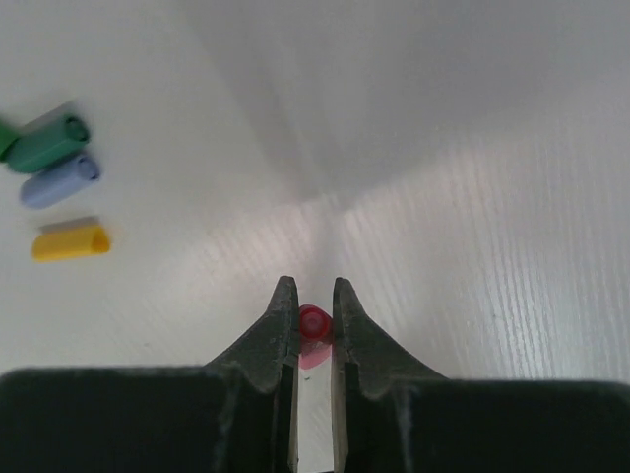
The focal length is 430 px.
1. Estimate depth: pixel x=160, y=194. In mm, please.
Close to 170 millimeters.
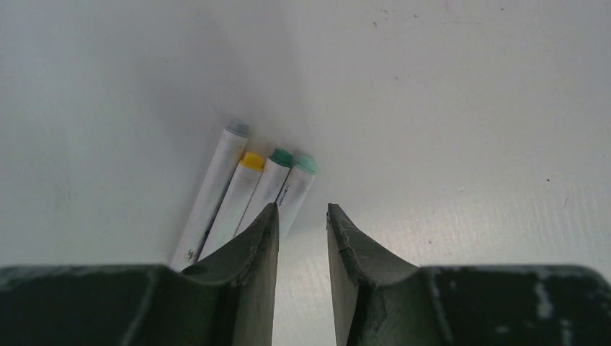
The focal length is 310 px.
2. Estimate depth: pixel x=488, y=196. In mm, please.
Close to 177 millimeters.
